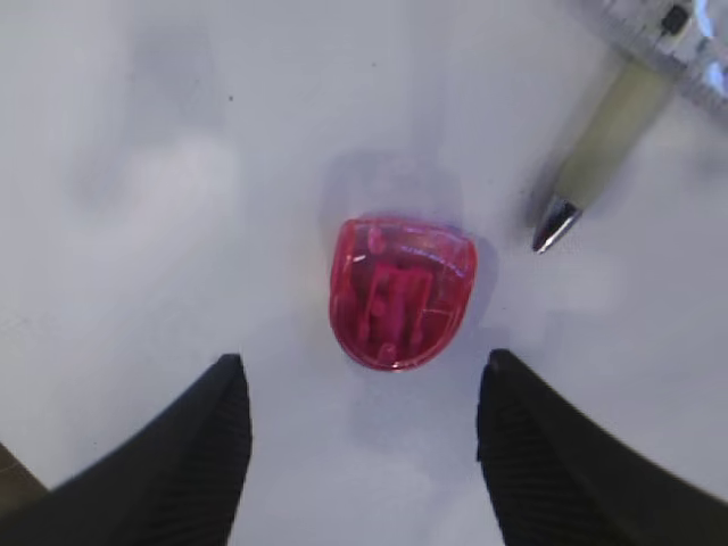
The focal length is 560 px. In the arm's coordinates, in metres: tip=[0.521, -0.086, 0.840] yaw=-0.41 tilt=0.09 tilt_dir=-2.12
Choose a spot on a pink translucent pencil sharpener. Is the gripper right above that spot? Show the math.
Pink translucent pencil sharpener: pixel (402, 292)
Going straight down, the gripper lands at: (360, 297)
Offset right in the image: about 0.011 m
Offset up in the image: about 0.000 m
Image right, in the arm's axes = (cos(yaw), sin(yaw)) = (cos(-0.41), sin(-0.41)) = (0.917, -0.399)
Image up, in the arm's axes = (-sin(yaw), cos(yaw)) = (0.399, 0.917)
Move = offset right * image right + offset up * image up = 0.011 * (0.917, -0.399) + 0.000 * (0.399, 0.917) = (0.010, -0.004) m
Target = tip + move = (0.521, -0.086) + (0.010, -0.004) = (0.531, -0.090) m
Distance to move = sqrt(0.010^2 + (-0.004)^2) = 0.011 m
Lined up (within 0.02 m)? 0.011 < 0.02, so yes
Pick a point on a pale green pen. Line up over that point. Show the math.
Pale green pen: pixel (592, 159)
Going straight down, the gripper lands at: (360, 297)
Offset right in the image: about 0.058 m
Offset up in the image: about 0.033 m
Image right, in the arm's axes = (cos(yaw), sin(yaw)) = (cos(-0.41), sin(-0.41)) = (0.917, -0.399)
Image up, in the arm's axes = (-sin(yaw), cos(yaw)) = (0.399, 0.917)
Move = offset right * image right + offset up * image up = 0.058 * (0.917, -0.399) + 0.033 * (0.399, 0.917) = (0.066, 0.007) m
Target = tip + move = (0.521, -0.086) + (0.066, 0.007) = (0.587, -0.079) m
Distance to move = sqrt(0.066^2 + 0.007^2) = 0.066 m
Lined up to begin with (within 0.02 m)? 0.066 >= 0.02, so no
